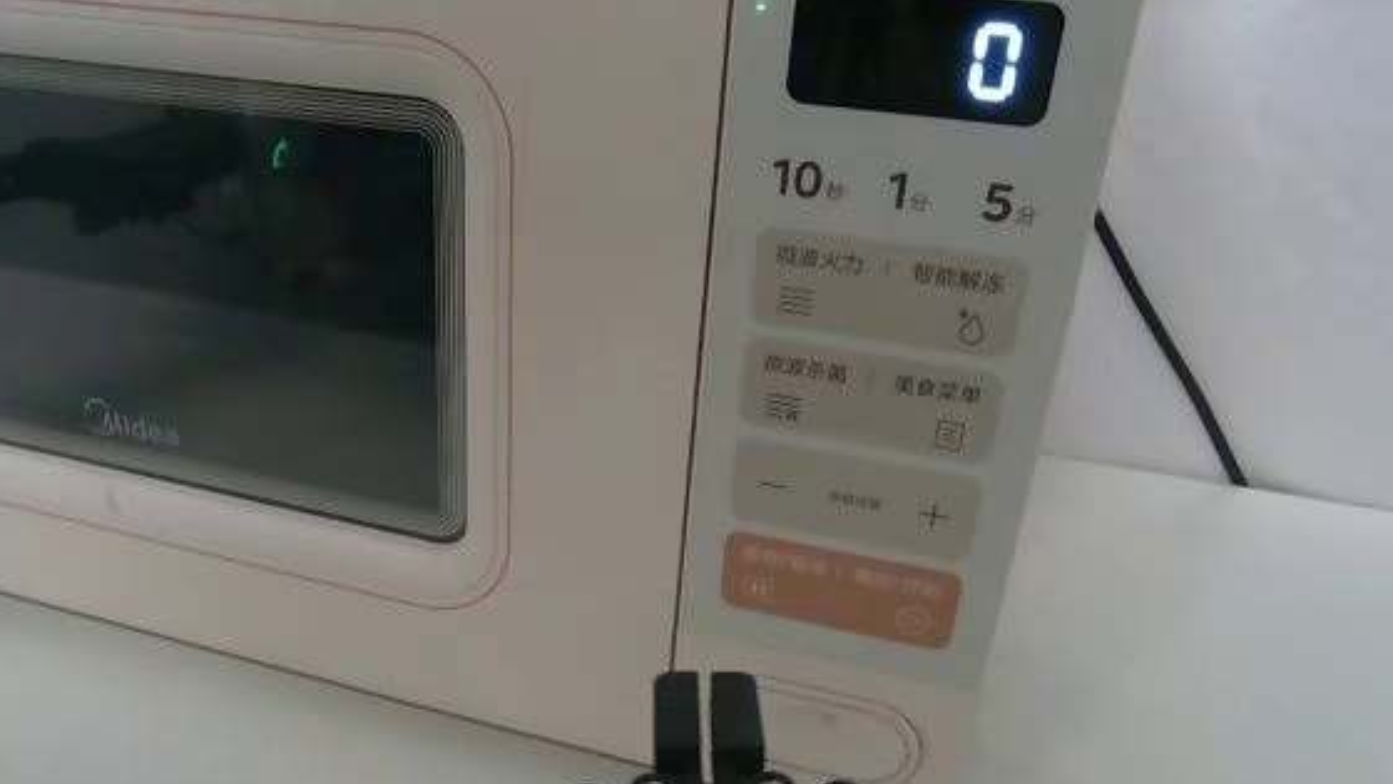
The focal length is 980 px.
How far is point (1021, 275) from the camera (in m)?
0.205
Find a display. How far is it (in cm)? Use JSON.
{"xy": [926, 56], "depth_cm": 19.5}
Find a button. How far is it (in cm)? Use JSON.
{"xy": [844, 730], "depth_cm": 25.7}
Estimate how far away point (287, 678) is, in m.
0.328
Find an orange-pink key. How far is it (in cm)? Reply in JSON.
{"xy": [844, 588], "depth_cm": 24.2}
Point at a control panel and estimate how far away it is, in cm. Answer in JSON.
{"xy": [894, 384], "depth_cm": 22.1}
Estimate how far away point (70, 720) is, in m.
0.305
